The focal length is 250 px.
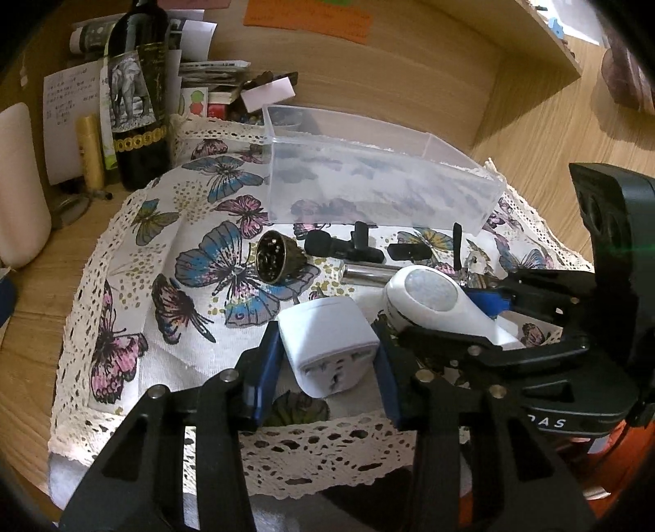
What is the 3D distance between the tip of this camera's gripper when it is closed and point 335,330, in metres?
0.036

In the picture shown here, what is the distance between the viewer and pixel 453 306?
13.0 centimetres

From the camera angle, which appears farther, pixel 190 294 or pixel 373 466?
pixel 190 294

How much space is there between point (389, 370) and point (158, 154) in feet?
0.965

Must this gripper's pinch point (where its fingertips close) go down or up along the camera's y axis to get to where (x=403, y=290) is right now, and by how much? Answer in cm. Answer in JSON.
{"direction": "up", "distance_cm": 2.0}

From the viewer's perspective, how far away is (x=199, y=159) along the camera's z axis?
0.802ft

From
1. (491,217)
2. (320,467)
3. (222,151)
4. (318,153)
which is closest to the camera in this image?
(320,467)

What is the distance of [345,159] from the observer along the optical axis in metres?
0.174

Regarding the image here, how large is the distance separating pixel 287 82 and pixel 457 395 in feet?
1.257

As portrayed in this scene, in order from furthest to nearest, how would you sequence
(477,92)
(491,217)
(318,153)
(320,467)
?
(477,92) → (491,217) → (318,153) → (320,467)

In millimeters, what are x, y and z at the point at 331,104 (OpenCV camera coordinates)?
(7, -282, 380)

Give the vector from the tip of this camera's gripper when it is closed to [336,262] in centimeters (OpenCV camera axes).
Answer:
(0.7, -3.6, 5.5)

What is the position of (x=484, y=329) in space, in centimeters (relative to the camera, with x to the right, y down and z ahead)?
(9.0, 3.7, 12.1)

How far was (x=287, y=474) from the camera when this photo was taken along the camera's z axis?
0.078m

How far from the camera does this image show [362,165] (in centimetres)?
18.0

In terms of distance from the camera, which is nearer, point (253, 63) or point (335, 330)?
point (335, 330)

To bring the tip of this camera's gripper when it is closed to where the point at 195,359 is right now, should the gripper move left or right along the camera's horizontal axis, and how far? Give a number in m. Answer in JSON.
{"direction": "left", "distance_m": 0.067}

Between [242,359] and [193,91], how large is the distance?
31.0 cm

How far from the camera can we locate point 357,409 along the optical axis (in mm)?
108

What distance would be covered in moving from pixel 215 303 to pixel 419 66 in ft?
1.667

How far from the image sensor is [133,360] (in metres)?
0.090

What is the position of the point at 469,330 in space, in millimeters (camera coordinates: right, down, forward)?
(80, 37, 122)

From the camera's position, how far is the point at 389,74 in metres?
0.352

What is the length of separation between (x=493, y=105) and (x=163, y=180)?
633mm

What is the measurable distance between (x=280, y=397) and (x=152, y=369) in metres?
0.063

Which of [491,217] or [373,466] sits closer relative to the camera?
[373,466]

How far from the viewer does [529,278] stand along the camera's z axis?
13.8 cm
